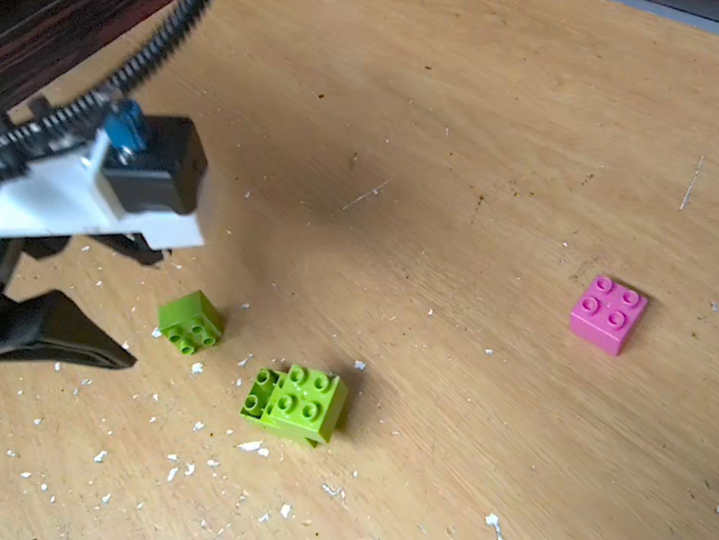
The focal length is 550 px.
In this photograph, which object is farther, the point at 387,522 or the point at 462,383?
the point at 462,383

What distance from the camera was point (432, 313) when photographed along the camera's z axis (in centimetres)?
36.6

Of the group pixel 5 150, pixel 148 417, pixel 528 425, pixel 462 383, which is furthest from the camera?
pixel 148 417

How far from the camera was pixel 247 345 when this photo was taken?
38.7 cm

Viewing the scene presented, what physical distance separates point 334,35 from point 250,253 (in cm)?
26.6

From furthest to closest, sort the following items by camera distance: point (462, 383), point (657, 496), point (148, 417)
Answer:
point (148, 417) → point (462, 383) → point (657, 496)

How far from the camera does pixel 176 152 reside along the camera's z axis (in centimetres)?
21.9

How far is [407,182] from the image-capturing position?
437 millimetres

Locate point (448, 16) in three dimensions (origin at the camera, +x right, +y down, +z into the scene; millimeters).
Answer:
(89, -237, 553)

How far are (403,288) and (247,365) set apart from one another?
4.60 inches

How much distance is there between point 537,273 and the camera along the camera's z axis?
0.364m

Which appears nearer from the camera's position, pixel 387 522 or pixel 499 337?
pixel 387 522

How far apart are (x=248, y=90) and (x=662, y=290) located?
16.22 inches

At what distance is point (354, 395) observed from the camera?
0.346 m

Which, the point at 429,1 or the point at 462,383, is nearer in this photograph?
the point at 462,383

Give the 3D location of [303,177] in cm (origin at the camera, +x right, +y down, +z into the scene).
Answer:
(-4.7, -7.2, 46.8)

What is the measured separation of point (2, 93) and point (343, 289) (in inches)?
22.98

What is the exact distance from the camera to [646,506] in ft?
0.903

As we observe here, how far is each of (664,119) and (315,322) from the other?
0.972ft

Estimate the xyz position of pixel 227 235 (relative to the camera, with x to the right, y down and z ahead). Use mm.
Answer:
(-106, -26, 451)

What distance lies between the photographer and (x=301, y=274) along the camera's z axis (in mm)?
411

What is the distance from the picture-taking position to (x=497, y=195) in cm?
40.8

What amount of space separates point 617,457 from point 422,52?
378 millimetres
